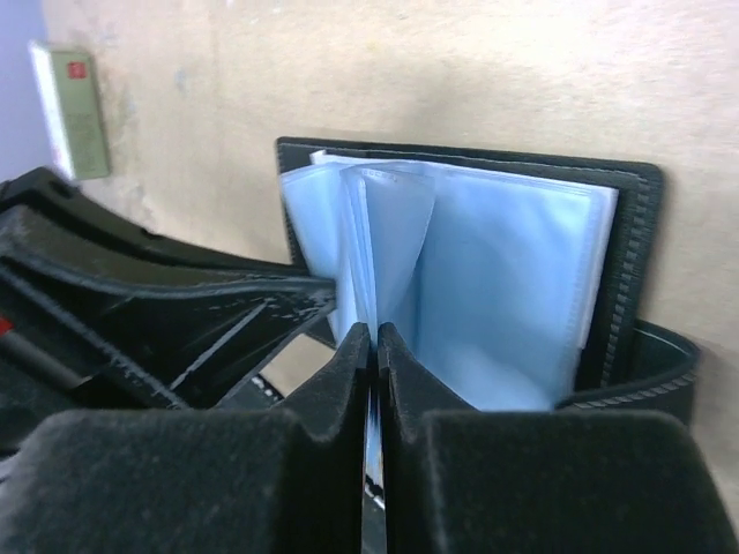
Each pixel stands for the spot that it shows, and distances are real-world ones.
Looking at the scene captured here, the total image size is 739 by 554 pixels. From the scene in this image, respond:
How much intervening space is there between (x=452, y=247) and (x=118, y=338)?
118 millimetres

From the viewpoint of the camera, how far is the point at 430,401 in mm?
83

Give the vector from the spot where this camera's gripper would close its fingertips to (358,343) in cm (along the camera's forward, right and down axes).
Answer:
(-2.9, -0.4, 0.0)

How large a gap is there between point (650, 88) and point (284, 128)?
0.16 metres

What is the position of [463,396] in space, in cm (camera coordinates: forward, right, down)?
(16.5, 3.1, 4.1)

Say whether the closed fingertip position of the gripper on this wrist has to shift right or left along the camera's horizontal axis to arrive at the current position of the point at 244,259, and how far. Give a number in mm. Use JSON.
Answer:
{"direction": "left", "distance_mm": 54}

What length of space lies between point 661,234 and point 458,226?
0.06m

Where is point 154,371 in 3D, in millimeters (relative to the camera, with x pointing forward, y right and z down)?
(164, -81, 32)

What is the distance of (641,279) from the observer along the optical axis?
115 millimetres

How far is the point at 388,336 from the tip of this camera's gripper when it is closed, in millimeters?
23

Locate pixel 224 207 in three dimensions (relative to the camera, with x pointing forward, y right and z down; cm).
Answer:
(28.6, -9.6, -4.8)

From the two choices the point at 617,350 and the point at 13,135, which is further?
the point at 13,135

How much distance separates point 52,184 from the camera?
0.15 meters

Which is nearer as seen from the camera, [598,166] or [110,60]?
[598,166]

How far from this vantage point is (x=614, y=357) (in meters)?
0.12

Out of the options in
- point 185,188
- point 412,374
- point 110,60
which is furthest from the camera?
point 110,60

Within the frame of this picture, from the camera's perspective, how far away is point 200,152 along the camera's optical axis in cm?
28.9

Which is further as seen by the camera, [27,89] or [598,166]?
[27,89]

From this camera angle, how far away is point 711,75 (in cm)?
9.7

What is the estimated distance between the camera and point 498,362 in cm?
15.0

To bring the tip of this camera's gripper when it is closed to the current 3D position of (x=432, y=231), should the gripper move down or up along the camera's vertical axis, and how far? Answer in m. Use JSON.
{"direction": "up", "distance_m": 0.034}

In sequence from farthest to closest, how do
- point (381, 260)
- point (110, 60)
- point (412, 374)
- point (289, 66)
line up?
point (110, 60)
point (289, 66)
point (381, 260)
point (412, 374)

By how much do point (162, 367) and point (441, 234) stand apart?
0.373ft

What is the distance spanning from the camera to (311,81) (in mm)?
192

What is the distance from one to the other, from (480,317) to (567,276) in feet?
0.11

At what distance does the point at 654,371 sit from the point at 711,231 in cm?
3.9

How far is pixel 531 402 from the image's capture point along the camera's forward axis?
0.472 ft
